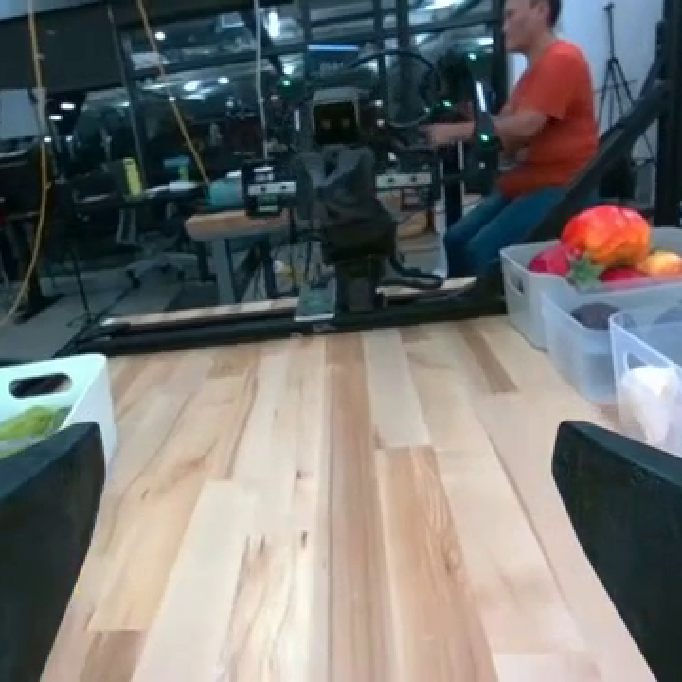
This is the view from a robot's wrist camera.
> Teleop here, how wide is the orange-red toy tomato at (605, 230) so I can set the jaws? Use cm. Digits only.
8.0
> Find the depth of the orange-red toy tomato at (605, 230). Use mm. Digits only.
598
